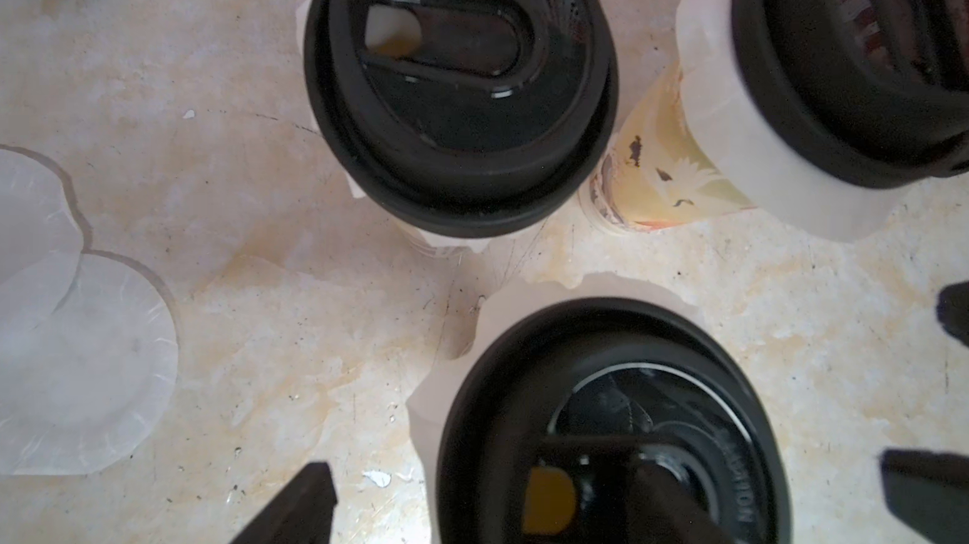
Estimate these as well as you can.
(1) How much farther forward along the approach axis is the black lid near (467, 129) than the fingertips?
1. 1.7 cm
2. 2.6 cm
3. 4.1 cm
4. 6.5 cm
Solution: 3.
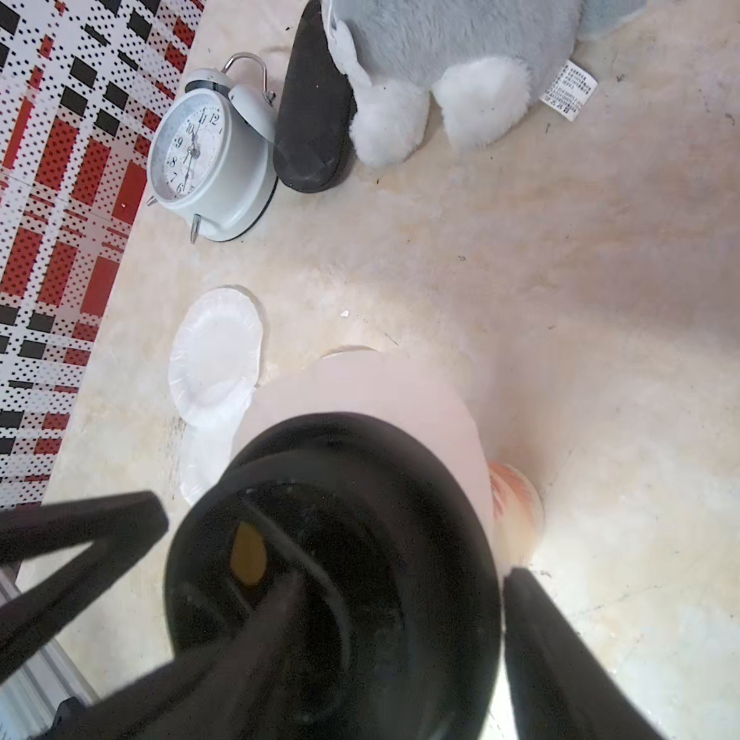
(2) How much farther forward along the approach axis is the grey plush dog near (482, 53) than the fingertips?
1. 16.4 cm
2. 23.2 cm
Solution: 2.
